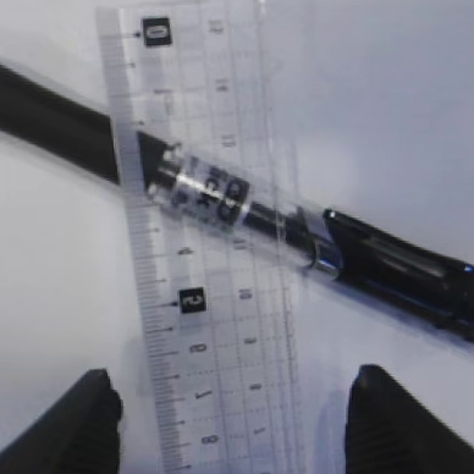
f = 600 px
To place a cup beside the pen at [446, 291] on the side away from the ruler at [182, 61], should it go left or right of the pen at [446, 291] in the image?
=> right
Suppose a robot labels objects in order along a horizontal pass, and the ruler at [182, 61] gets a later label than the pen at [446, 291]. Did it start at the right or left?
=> right
